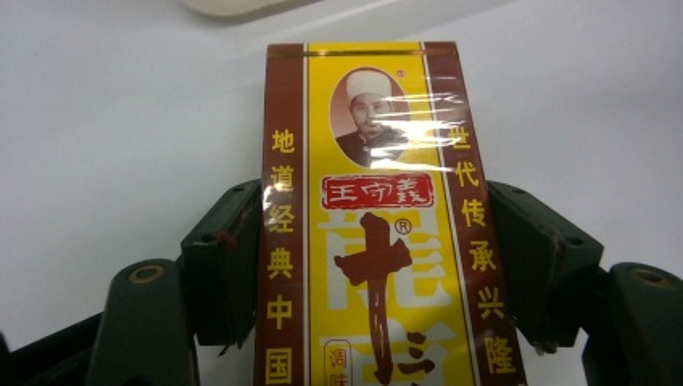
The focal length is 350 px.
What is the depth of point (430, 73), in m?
0.093
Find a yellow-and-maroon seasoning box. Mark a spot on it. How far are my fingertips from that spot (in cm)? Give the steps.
Where the fingertips would meet: pixel (371, 216), depth ≈ 11.4 cm
Yellow-and-maroon seasoning box: pixel (382, 312), depth ≈ 7.2 cm
Forward = object depth − fingertip depth = 7.2 − 11.4 = -4.2 cm
Right of the fingertips ≈ -0.1 cm
Down from the fingertips ≈ 1.7 cm
Straight-line distance = √(forward² + right² + down²) = √((-4.2)² + (-0.1)² + 1.7²) = 4.5 cm
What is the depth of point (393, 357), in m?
0.069
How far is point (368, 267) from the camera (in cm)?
7.6
